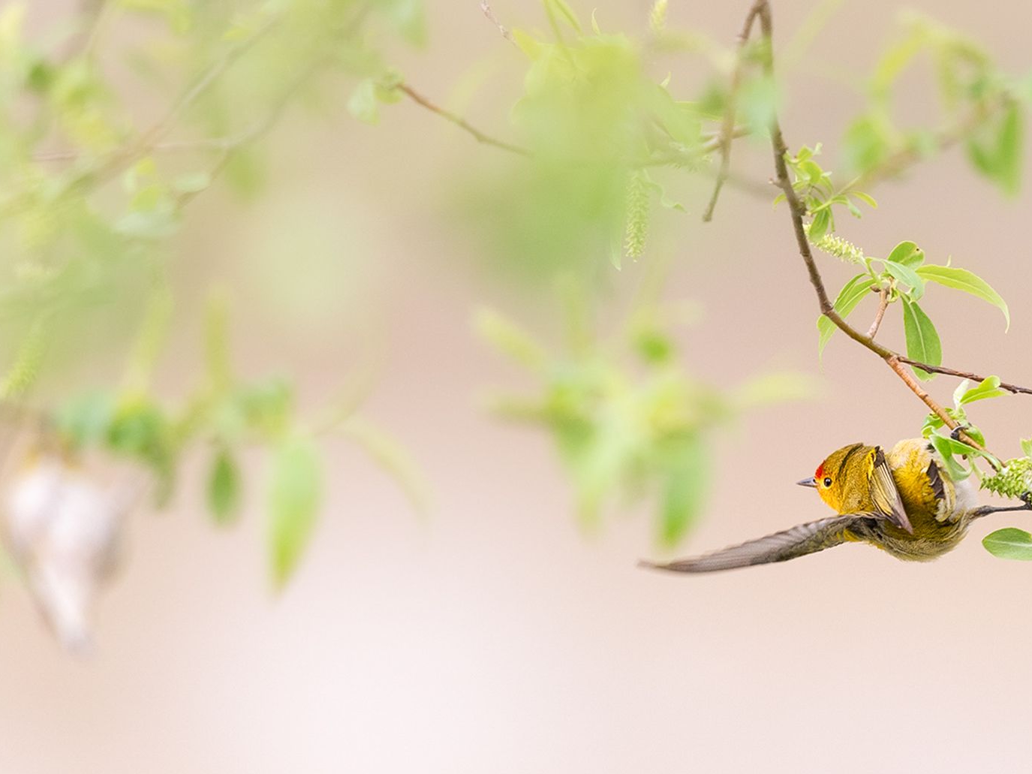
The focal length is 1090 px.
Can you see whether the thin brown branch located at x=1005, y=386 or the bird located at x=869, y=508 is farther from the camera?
the bird
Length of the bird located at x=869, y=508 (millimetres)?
148 millimetres
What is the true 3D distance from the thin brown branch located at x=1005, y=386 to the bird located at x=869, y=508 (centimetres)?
8.1 centimetres
